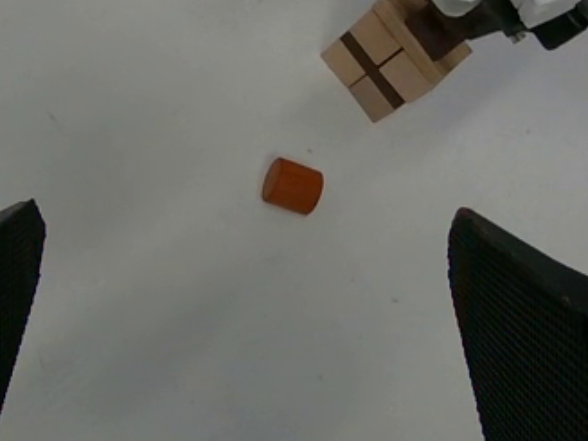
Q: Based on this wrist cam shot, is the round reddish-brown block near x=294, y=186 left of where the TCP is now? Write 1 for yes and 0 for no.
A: 0
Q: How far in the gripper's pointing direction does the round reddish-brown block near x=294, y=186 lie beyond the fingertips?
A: Only counting the approach direction, the round reddish-brown block near x=294, y=186 is forward of the fingertip plane by 170 millimetres.
